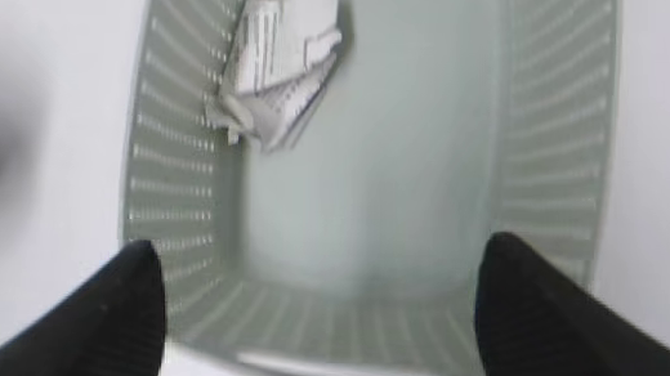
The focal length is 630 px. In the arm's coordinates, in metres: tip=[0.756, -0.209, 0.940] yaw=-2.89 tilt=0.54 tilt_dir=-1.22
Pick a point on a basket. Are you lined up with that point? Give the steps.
Basket: pixel (321, 260)
Going straight down, the gripper lands at: (335, 251)
Offset right in the image ≈ -0.006 m
Offset up in the image ≈ -0.004 m
Image right, in the arm's axes = (cos(yaw), sin(yaw)) = (cos(-2.89), sin(-2.89)) = (-0.969, -0.249)
Image up, in the arm's axes = (-sin(yaw), cos(yaw)) = (0.249, -0.969)
Move = offset right × image right + offset up × image up = -0.006 × (-0.969, -0.249) + (-0.004) × (0.249, -0.969) = (0.005, 0.005) m
Target = tip + move = (0.756, -0.209) + (0.005, 0.005) = (0.761, -0.204) m
Length of the move = √(0.005² + 0.005²) = 0.007 m
Lined up (within 0.02 m)? 0.007 < 0.02, so yes
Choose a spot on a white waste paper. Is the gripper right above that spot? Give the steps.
White waste paper: pixel (281, 61)
Going straight down, the gripper lands at: (335, 251)
Offset right in the image ≈ -0.023 m
Offset up in the image ≈ 0.082 m
Image right, in the arm's axes = (cos(yaw), sin(yaw)) = (cos(-2.89), sin(-2.89)) = (-0.969, -0.249)
Image up, in the arm's axes = (-sin(yaw), cos(yaw)) = (0.249, -0.969)
Move = offset right × image right + offset up × image up = -0.023 × (-0.969, -0.249) + 0.082 × (0.249, -0.969) = (0.043, -0.074) m
Target = tip + move = (0.756, -0.209) + (0.043, -0.074) = (0.799, -0.283) m
Length of the move = √(0.043² + (-0.074)²) = 0.086 m
Lined up (within 0.02 m)? 0.086 ≥ 0.02, so no
